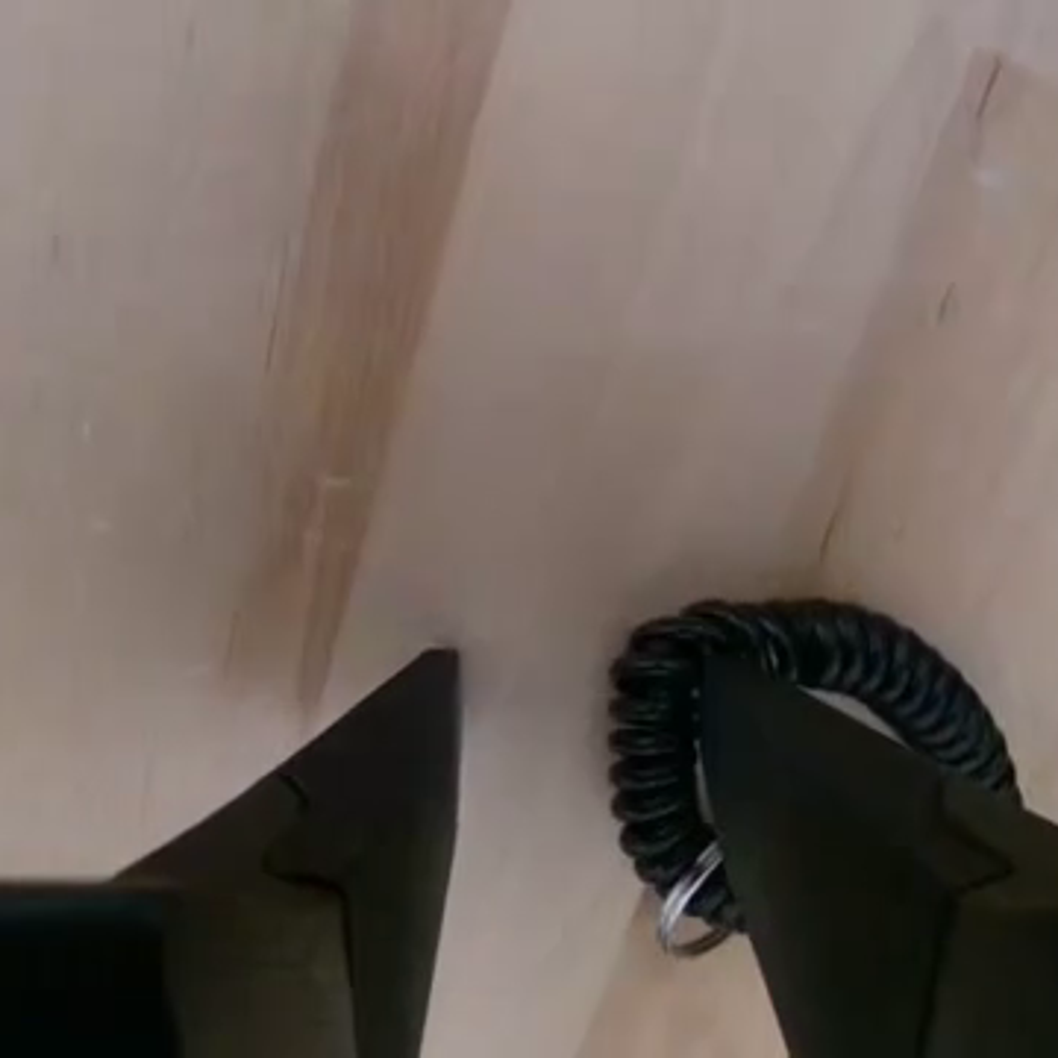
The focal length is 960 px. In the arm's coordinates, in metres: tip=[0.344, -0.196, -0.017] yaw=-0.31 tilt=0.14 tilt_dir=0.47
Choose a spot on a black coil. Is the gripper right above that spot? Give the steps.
Black coil: pixel (821, 645)
Going straight down, the gripper lands at: (586, 703)
Offset right in the picture ≈ 0.020 m
Offset up in the picture ≈ 0.012 m
Picture right, in the arm's axes = (cos(yaw), sin(yaw)) = (cos(-0.31), sin(-0.31)) = (0.952, -0.305)
Picture up, in the arm's axes = (-sin(yaw), cos(yaw)) = (0.305, 0.952)
Move = offset right × picture right + offset up × picture up = 0.020 × (0.952, -0.305) + 0.012 × (0.305, 0.952) = (0.023, 0.005) m
New position = tip + move = (0.344, -0.196) + (0.023, 0.005) = (0.367, -0.191) m
Length of the move = √(0.023² + 0.005²) = 0.024 m
Lined up (within 0.02 m)? 0.024 ≥ 0.02, so no
